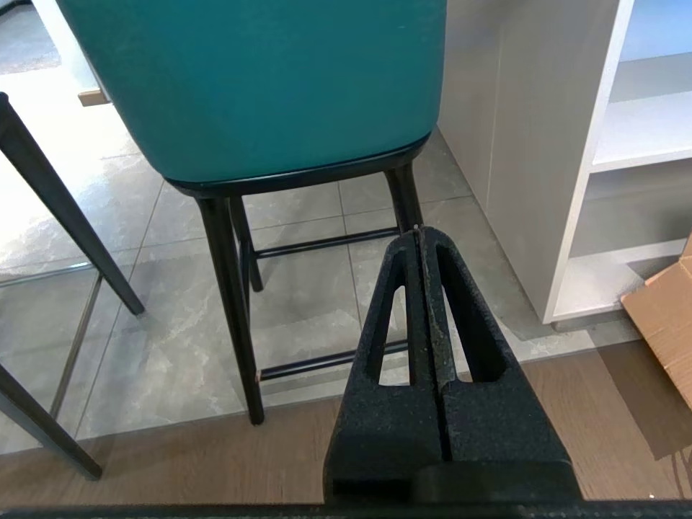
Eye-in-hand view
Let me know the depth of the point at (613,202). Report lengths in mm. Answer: 1066
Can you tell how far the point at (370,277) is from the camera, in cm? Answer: 115.8
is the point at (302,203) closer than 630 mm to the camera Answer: no
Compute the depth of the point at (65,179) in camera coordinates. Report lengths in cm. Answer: 168.9
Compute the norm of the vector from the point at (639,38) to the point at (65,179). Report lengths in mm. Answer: 1755
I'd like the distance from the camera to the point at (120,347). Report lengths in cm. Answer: 110.2
